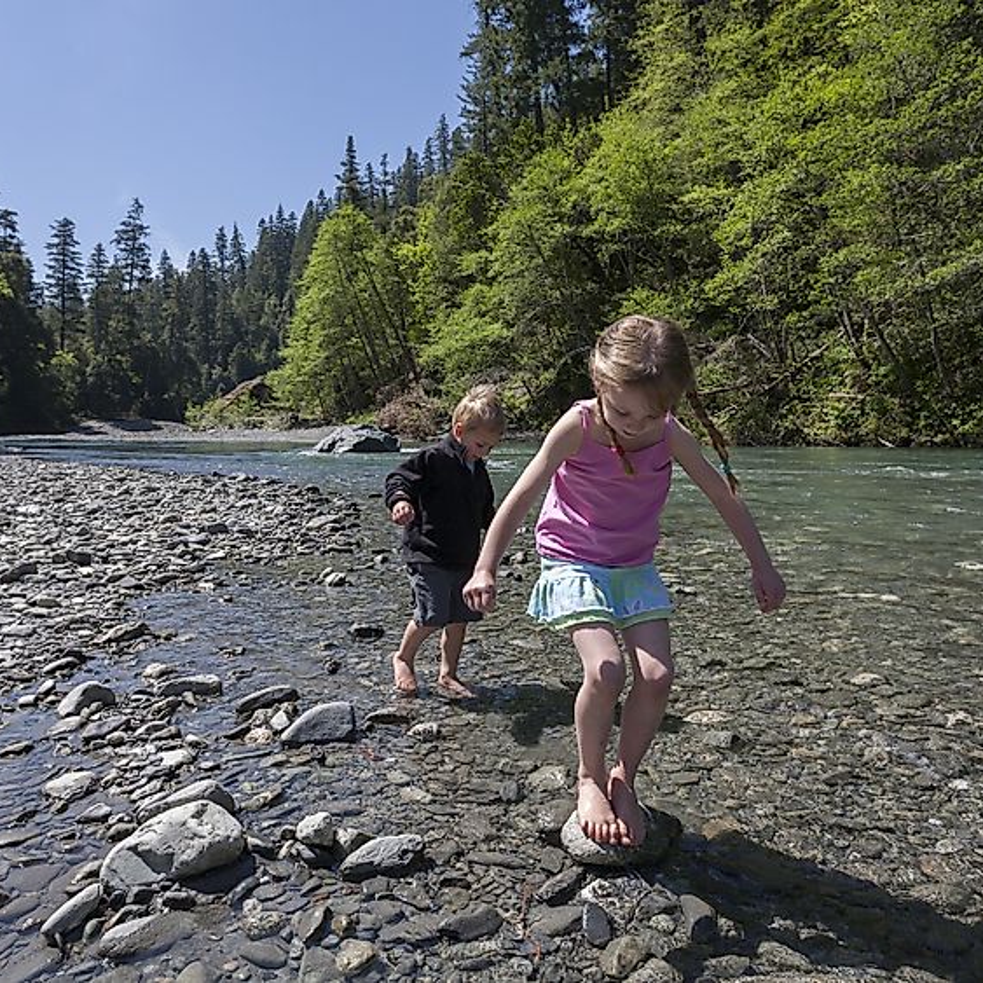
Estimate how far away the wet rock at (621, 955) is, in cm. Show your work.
Edges: (603, 975), (645, 941)
True size ≈ 15.1 cm
Apparent size = √((645 - 603)² + (975 - 941)²) = 54 px
Focal length ≈ 760 px
Depth = focal length × true size / apparent size = 760 × 15.1 / 54 = 212.5 cm
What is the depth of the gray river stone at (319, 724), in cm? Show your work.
Edges: (281, 732), (357, 721)
True size ≈ 36.2 cm
Apparent size = √((357 - 281)² + (732 - 721)²) = 77 px
Depth = focal length × true size / apparent size = 760 × 36.2 / 77 = 357.3 cm
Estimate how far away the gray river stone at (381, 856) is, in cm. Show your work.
Edges: (340, 864), (424, 854)
True size ≈ 28.3 cm
Apparent size = √((424 - 340)² + (864 - 854)²) = 85 px
Depth = focal length × true size / apparent size = 760 × 28.3 / 85 = 253.0 cm
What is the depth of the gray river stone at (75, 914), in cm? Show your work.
Edges: (44, 939), (103, 886)
True size ≈ 22.9 cm
Apparent size = √((103 - 44)² + (939 - 886)²) = 79 px
Depth = focal length × true size / apparent size = 760 × 22.9 / 79 = 220.3 cm
